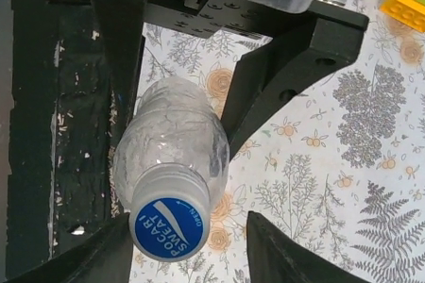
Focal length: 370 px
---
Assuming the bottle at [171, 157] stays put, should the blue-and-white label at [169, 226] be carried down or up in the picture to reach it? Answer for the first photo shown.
up

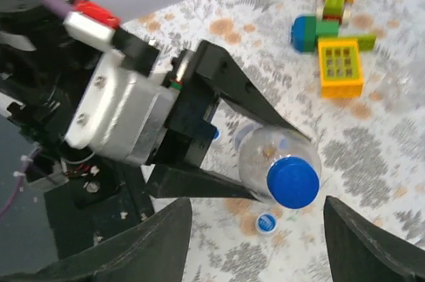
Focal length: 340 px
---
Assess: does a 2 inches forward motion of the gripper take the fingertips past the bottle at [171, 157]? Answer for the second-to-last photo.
Yep.

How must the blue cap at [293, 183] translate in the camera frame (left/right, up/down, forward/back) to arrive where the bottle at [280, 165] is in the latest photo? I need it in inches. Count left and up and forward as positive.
(0.3, 0.4, 0.1)

